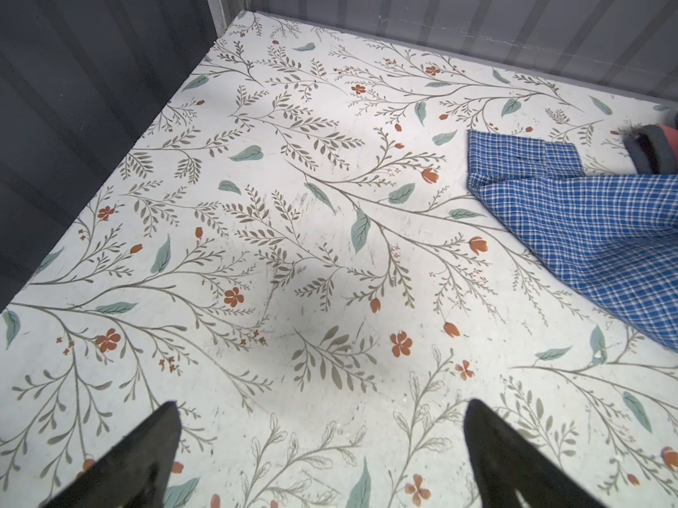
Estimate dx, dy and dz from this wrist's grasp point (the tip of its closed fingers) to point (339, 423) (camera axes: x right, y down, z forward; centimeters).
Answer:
(0.7, 5.1, 9.0)

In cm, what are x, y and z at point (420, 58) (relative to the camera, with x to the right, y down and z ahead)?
(9.5, -21.7, 34.5)

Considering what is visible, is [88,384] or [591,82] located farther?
[591,82]

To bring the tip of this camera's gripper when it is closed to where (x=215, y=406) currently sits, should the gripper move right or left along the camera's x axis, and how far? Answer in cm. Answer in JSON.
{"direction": "left", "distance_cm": 7.4}

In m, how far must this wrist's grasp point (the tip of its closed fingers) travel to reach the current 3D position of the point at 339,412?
0.10

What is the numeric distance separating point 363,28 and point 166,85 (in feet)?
0.88

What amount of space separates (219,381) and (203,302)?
55 mm

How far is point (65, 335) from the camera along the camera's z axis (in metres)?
0.19

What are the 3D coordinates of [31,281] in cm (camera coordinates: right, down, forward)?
(-23.7, 2.0, 20.4)

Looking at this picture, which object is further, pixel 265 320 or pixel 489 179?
pixel 489 179

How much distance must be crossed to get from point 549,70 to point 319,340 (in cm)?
42.8

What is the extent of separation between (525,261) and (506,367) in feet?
0.28

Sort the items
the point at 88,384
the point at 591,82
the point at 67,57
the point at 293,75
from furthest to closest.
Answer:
the point at 591,82 → the point at 293,75 → the point at 67,57 → the point at 88,384

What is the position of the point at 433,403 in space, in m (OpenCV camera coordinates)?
(0.062, 0.093, 0.194)

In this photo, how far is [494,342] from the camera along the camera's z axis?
21.4cm

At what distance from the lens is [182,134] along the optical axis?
27.4 centimetres

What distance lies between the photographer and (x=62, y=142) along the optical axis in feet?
0.79

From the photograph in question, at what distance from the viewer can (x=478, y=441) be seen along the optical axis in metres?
0.09

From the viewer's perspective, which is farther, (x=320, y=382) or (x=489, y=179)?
(x=489, y=179)

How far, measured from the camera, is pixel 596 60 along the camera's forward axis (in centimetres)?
35.8

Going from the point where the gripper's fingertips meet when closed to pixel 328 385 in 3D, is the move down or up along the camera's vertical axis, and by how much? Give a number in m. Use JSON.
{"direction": "down", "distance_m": 0.033}

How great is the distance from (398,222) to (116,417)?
241 mm

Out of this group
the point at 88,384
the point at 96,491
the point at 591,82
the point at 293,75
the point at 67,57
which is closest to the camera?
the point at 96,491

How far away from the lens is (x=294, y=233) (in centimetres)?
23.8

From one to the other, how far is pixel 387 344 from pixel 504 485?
0.418ft

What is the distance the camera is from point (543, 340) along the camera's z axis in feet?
0.71

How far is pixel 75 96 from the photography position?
9.48 inches
